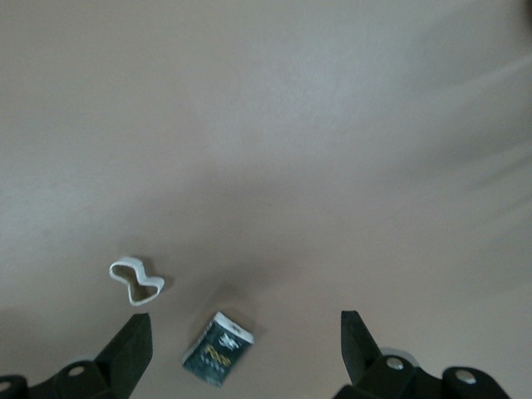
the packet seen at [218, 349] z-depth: 38cm.
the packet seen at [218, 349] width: 5cm.
